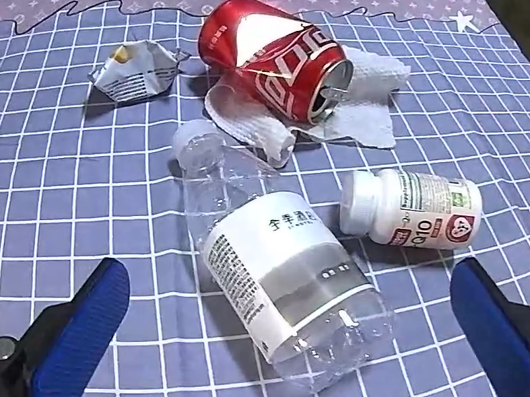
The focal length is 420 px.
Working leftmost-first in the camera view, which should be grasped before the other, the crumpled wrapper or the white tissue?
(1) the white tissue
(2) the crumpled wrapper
2

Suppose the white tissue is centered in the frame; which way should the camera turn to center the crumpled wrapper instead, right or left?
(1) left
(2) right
1

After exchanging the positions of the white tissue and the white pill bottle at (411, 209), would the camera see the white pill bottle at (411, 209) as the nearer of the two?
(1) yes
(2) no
2

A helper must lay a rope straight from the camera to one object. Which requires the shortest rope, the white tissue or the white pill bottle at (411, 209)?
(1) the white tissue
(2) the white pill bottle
2

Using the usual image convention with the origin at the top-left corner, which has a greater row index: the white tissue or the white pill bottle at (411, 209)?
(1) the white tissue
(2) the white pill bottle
2

